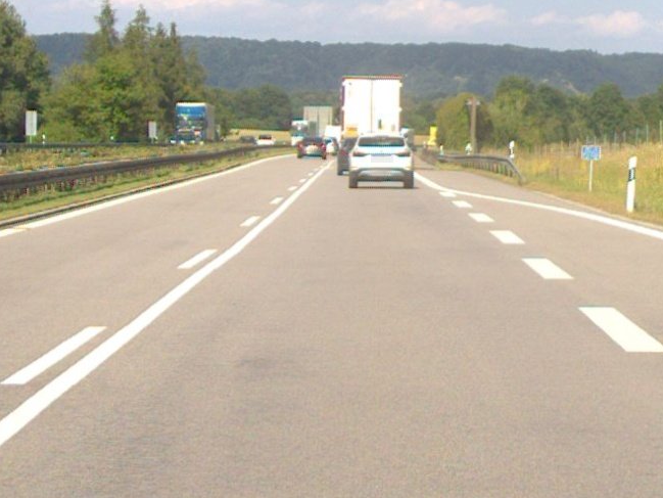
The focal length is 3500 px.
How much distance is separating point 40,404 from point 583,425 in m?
3.15

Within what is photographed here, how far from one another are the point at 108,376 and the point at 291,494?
663cm

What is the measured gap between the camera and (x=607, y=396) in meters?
19.9

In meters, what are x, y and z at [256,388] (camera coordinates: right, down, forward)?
(-0.43, 0.80, 20.27)

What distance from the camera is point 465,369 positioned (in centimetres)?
2205

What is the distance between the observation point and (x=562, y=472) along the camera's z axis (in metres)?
15.6

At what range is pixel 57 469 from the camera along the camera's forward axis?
1556 cm

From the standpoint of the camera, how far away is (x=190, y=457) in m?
16.0

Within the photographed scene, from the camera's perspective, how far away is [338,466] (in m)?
15.8

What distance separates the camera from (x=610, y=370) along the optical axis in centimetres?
2193

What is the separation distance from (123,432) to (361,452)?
1599 millimetres

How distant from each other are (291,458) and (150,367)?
6077 mm

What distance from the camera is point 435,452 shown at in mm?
16428

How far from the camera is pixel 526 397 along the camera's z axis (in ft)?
63.9

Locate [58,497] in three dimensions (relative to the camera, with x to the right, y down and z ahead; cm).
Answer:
(-112, 101, 1438)

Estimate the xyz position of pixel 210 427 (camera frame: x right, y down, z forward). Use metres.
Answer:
(-0.61, 0.90, 17.72)
